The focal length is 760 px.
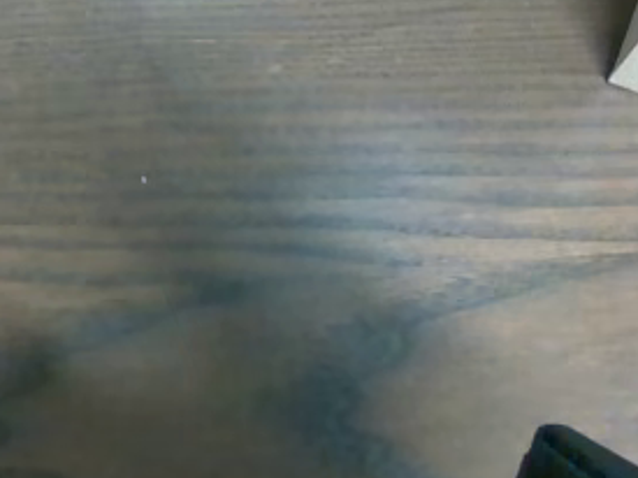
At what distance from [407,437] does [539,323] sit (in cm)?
5.0

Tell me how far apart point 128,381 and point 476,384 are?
0.092 meters

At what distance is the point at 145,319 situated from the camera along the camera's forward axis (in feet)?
0.684

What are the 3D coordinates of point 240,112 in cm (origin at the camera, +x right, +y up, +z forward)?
(-2.6, 4.1, 24.4)

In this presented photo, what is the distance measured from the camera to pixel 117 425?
195 mm

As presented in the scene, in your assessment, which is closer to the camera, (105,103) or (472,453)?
(472,453)

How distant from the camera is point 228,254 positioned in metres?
0.221

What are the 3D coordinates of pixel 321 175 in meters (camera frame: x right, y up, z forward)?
(0.000, 0.020, 0.236)

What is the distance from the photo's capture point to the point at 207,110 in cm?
24.3

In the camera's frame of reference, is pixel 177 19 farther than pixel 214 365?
Yes

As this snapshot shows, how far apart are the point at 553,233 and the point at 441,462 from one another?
0.077m

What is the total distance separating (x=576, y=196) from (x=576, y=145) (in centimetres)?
1.9

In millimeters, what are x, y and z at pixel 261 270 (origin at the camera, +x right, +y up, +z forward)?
(-17, -9, 220)

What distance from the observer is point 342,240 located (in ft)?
0.745

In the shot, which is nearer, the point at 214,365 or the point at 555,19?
the point at 214,365

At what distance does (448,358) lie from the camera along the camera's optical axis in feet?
0.705

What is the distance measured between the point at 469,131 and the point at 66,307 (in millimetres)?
136

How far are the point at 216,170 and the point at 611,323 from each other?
118 mm

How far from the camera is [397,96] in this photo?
0.253 meters

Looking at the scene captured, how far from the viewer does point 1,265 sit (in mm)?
210

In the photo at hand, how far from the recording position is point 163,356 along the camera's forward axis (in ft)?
0.672
